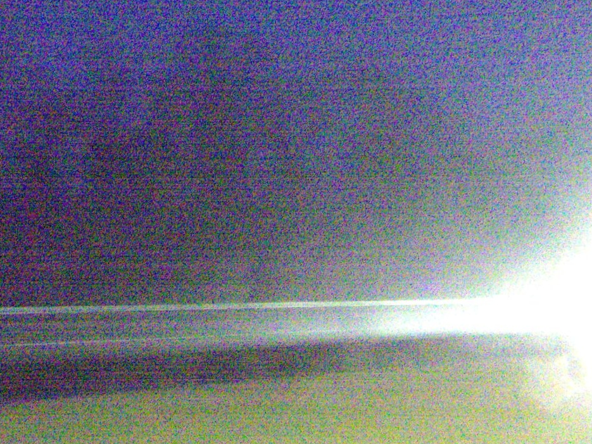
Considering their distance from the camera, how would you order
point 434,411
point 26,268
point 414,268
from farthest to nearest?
point 414,268, point 26,268, point 434,411

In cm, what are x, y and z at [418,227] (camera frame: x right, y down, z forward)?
(1036, 54, 5592)

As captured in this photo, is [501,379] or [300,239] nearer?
[501,379]

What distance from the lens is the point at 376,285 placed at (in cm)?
4990

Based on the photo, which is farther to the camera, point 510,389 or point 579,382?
point 579,382

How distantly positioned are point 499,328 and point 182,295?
32284mm

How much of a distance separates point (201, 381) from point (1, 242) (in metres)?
34.3

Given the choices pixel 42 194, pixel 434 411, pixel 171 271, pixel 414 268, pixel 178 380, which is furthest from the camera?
pixel 414 268

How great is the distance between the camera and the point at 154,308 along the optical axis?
33.1 metres

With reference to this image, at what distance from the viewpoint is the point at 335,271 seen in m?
49.8

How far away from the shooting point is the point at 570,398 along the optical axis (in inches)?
192

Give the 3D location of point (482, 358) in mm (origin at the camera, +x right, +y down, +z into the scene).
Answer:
(1250, 890, 4400)

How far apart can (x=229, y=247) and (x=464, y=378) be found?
4088 cm

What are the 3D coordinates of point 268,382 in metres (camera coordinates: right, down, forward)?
(-0.15, 0.80, 3.23)

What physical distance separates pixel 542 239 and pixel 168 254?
5200cm

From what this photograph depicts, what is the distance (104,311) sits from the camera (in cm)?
3045

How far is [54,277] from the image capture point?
33.4m

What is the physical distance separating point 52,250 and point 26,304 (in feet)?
25.7

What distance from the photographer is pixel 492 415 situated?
14.2 feet

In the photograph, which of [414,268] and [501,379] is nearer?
[501,379]

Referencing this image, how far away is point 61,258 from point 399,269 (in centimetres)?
3054

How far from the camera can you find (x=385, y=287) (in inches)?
2003

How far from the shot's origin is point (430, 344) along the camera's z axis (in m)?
5.92
